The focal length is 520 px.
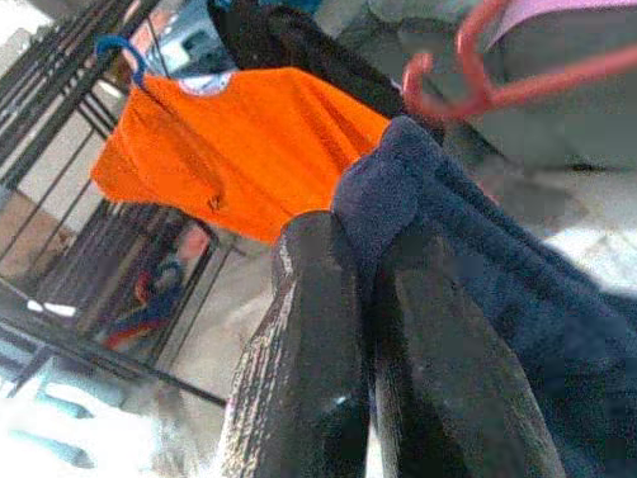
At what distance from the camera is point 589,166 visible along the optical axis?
98.6 cm

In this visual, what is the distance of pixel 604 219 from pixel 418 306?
102.1 centimetres

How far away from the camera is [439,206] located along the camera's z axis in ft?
0.306

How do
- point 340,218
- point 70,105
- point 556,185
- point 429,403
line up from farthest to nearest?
point 556,185
point 70,105
point 340,218
point 429,403

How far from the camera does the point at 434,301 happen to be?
0.066 metres

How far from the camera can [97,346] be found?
1026 millimetres

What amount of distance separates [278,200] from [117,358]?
0.534m

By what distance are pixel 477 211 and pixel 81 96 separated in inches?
26.45

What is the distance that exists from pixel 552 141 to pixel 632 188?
0.584 ft

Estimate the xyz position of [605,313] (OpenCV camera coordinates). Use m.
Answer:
(0.058, 0.015, 0.105)

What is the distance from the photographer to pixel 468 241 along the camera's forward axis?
0.099 metres

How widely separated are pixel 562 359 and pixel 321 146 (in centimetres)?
60.1

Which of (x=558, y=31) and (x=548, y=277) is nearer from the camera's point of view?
(x=548, y=277)

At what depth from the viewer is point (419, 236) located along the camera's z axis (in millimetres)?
81

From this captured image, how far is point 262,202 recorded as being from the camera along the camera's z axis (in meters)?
0.761

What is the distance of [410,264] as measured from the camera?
7.3 cm

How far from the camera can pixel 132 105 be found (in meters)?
0.718

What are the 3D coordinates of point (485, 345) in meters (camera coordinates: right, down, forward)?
(0.020, 0.013, 0.061)

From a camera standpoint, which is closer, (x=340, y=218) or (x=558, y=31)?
(x=340, y=218)

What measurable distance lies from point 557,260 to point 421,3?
80.6 centimetres

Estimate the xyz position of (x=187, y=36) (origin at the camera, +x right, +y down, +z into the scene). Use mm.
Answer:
(-330, -510, 1271)

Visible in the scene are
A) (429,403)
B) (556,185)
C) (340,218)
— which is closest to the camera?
(429,403)

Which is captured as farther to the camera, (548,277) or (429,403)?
(548,277)
